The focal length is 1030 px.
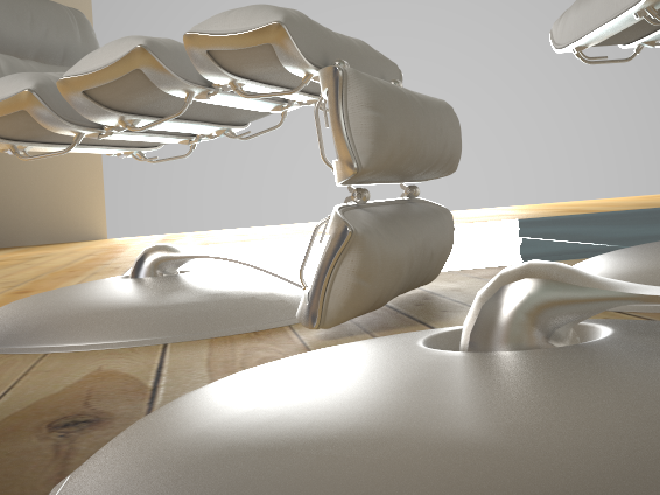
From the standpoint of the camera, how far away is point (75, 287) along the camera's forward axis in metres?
1.45

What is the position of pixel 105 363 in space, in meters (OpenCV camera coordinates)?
(-0.24, 0.12, 1.12)

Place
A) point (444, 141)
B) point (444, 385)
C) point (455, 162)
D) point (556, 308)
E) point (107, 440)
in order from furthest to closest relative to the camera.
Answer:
point (455, 162), point (444, 141), point (107, 440), point (556, 308), point (444, 385)

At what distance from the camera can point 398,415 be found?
0.49m

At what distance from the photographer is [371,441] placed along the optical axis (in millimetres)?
463

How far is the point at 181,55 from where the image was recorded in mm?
1270

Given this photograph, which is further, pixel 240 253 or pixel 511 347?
pixel 240 253

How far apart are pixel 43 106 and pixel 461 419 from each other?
2.97ft

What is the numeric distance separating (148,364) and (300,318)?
0.18m

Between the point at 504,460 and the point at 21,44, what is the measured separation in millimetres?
1322

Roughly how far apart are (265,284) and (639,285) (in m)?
0.87

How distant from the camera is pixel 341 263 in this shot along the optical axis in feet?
3.72

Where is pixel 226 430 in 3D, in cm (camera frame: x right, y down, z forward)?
(-5, 9, 52)

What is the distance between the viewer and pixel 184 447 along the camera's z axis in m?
0.52

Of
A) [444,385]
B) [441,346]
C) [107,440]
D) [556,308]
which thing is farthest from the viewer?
[107,440]

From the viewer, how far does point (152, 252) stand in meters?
1.48

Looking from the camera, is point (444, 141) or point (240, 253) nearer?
point (444, 141)

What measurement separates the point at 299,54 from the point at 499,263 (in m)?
1.00

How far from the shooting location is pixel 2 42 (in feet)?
5.01

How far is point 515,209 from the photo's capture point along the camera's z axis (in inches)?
244

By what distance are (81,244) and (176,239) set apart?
33.1 inches

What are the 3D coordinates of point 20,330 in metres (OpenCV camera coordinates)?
(-0.38, 0.10, 1.30)

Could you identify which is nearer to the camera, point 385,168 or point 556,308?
point 556,308
